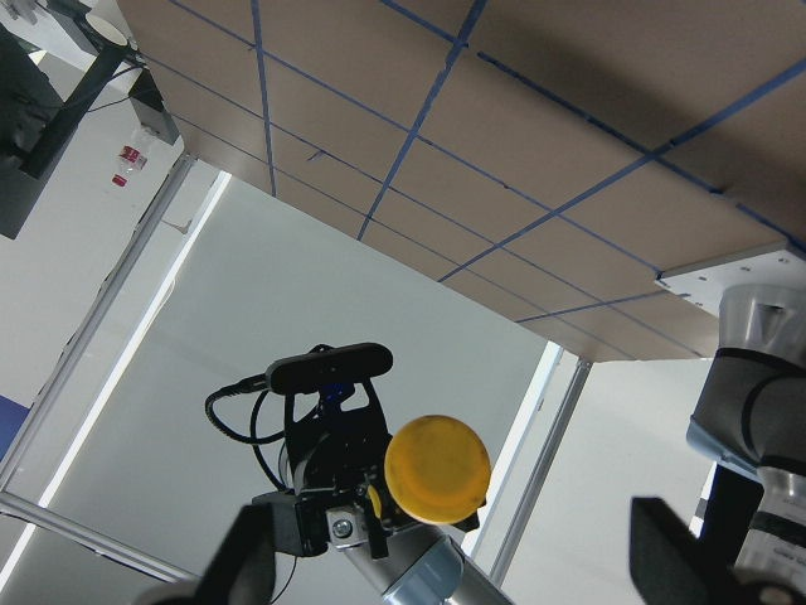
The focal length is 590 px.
> Is the breadth of the yellow button at (437, 460) smaller than 2 centimeters? Write 1 for yes and 0 for no.
0
> depth of the yellow button at (437, 460)
In centimeters, please.
21.4 centimeters
